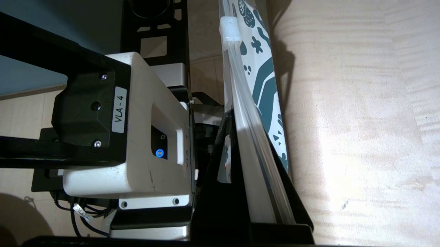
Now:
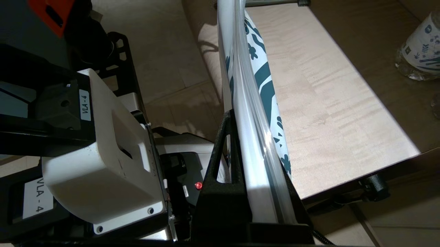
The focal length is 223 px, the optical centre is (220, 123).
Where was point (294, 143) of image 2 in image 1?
[370, 203]
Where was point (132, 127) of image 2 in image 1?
[171, 114]
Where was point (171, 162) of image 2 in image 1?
[206, 132]
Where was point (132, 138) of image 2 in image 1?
[170, 124]
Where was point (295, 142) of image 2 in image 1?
[372, 203]
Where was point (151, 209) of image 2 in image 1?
[176, 200]
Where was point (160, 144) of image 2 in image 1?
[197, 112]
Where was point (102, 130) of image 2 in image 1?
[136, 141]
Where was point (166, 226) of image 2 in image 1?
[189, 222]
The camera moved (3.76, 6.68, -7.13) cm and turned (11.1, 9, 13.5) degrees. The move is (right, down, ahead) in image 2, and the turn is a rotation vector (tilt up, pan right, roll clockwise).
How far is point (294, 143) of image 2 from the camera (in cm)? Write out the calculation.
In image 1: (370, 203)
Lens distortion: small
With the camera's turn undone = (370, 203) rotated by (-11.1, -9, -13.5) degrees = (351, 211)
Parallax in y = 211 - 143 = 68 px
Pixels from centre = 211 - 123 = 88 px
Depth = (focal length * move down - pixels from centre * move ahead) / parallax = (223 * 6.68 - 88 * (-7.13)) / 68 = (1489.64 - (-627.44)) / 68 = 2117.08 / 68 = 31.1 cm
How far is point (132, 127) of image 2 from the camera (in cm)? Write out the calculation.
In image 1: (171, 114)
Lens distortion: small
With the camera's turn undone = (171, 114) rotated by (-11.1, -9, -13.5) degrees = (136, 175)
Parallax in y = 175 - 127 = 48 px
Pixels from centre = 175 - 123 = 52 px
Depth = (focal length * move down - pixels from centre * move ahead) / parallax = (223 * 6.68 - 52 * (-7.13)) / 48 = (1489.64 - (-370.76)) / 48 = 1860.4 / 48 = 38.8 cm
